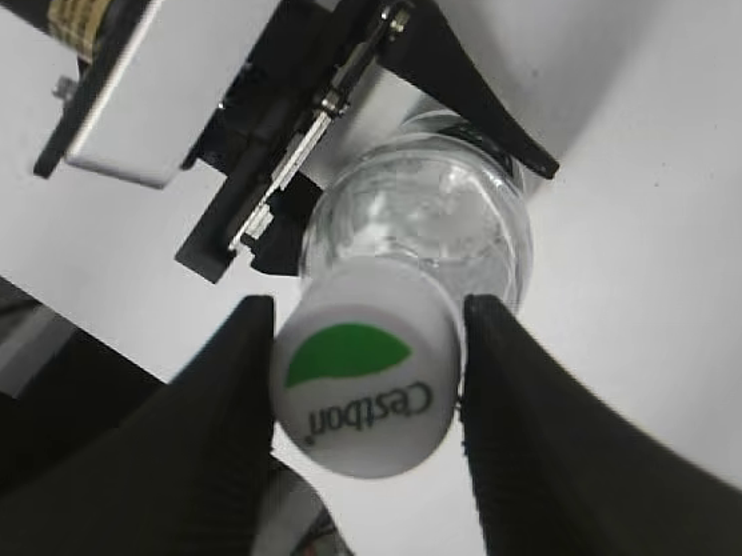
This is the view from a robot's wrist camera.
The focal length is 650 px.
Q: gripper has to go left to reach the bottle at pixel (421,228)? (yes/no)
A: No
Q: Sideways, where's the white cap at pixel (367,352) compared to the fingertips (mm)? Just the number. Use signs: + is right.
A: -1
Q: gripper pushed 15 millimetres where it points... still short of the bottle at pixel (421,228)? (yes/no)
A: Yes
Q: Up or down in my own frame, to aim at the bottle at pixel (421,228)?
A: up
